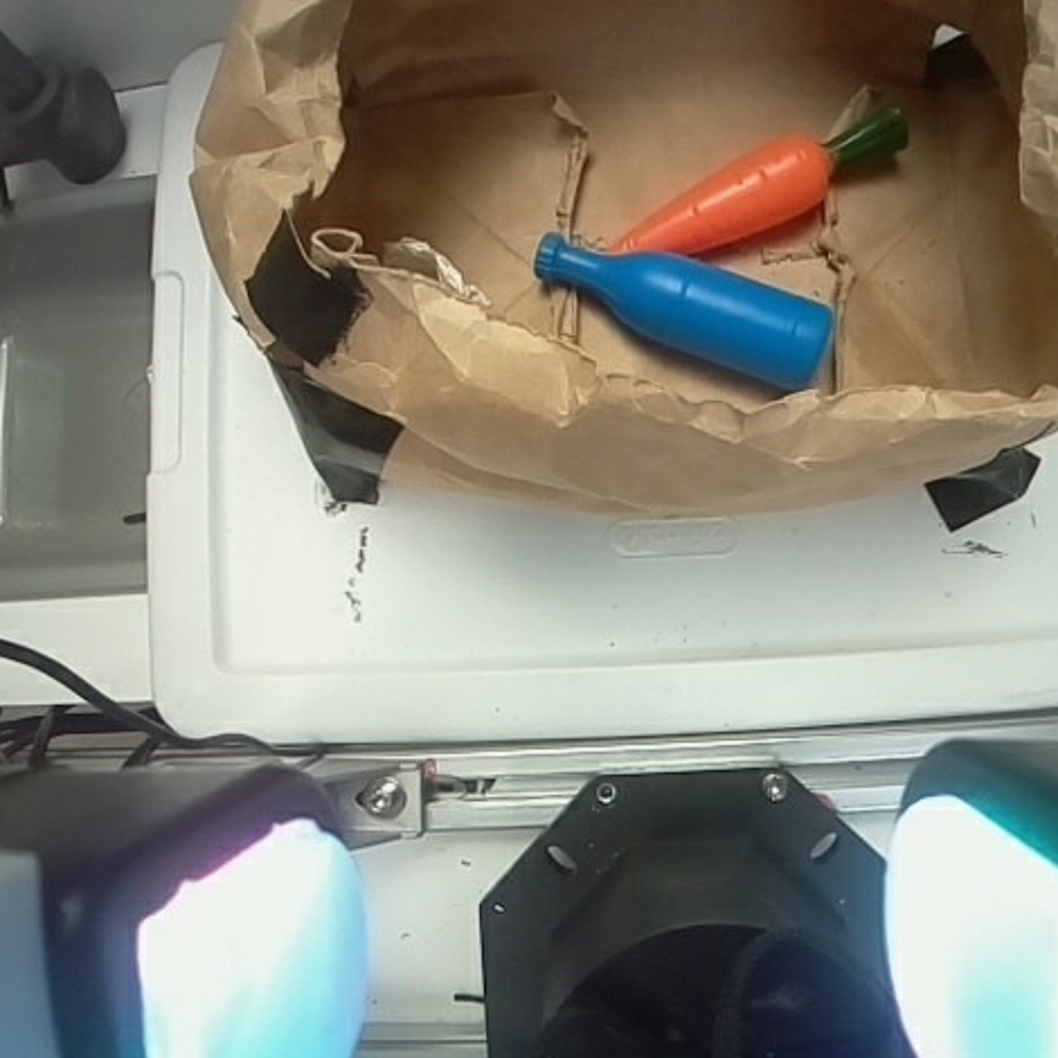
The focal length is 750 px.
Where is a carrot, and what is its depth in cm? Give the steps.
Location: (775, 181)
Endpoints: (643, 249), (903, 119)
Size in pixels = sqrt((903 - 643)^2 + (249 - 119)^2) = 291 px
Real size ≈ 10.7 cm
Depth = focal length * real size / size in pixels = 750 * 10.7 / 291 = 27.6 cm
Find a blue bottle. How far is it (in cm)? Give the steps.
Location: (719, 316)
Endpoints: (538, 249), (825, 355)
Size in pixels = sqrt((825 - 538)^2 + (355 - 249)^2) = 306 px
Real size ≈ 11.2 cm
Depth = focal length * real size / size in pixels = 750 * 11.2 / 306 = 27.5 cm
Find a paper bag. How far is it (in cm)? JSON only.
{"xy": [395, 147], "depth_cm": 29.5}
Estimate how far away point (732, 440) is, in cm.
16.3
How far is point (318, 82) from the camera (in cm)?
19.6
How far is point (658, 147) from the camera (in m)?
0.295
